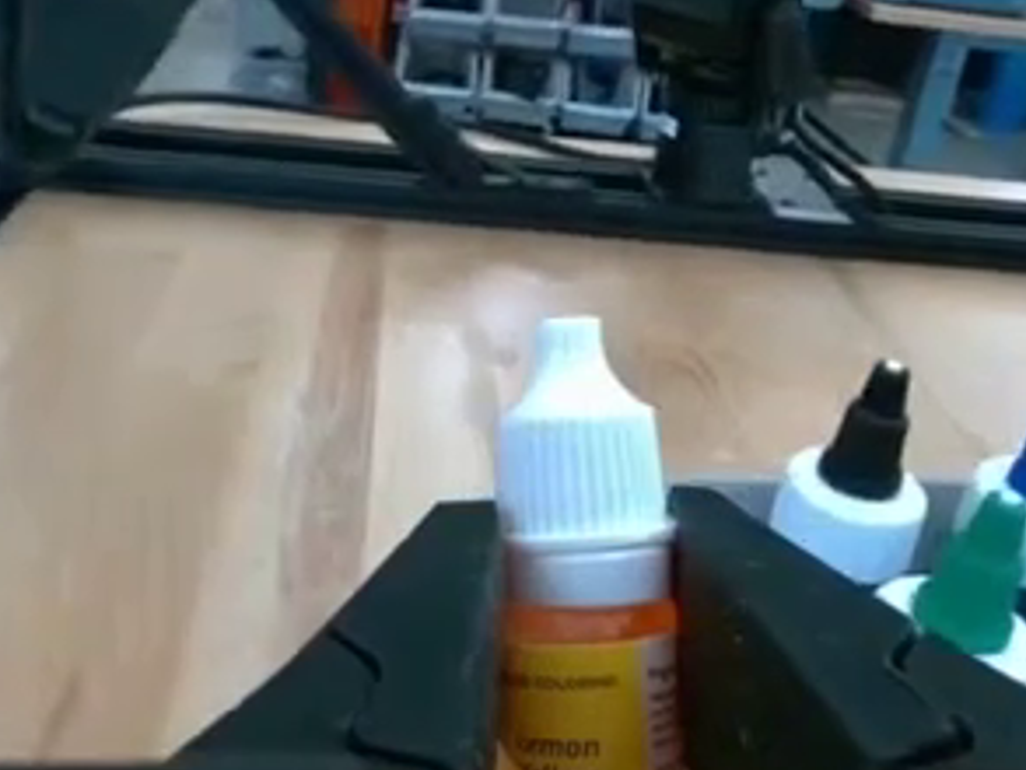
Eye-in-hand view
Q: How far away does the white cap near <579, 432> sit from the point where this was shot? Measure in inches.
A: The white cap near <579, 432> sits about 4in away.
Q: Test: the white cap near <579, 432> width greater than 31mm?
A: No.
